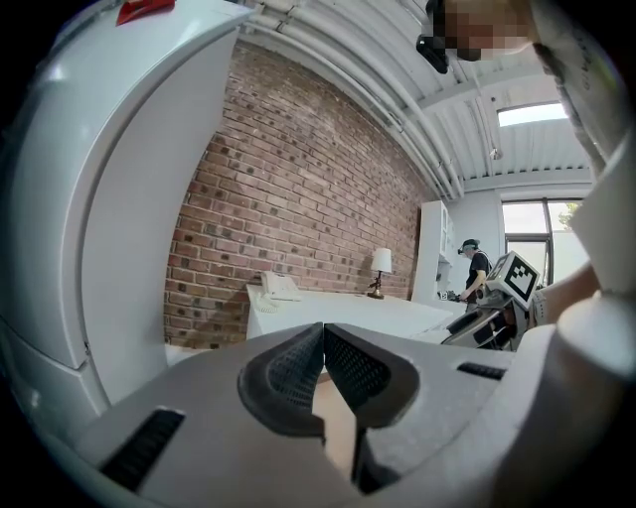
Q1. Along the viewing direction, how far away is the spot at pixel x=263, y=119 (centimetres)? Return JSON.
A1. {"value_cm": 68.1}

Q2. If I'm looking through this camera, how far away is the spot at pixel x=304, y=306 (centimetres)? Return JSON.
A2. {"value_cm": 57.9}

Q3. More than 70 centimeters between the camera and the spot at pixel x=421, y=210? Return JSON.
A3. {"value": true}

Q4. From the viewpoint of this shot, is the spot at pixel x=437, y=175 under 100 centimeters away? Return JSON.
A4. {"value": false}

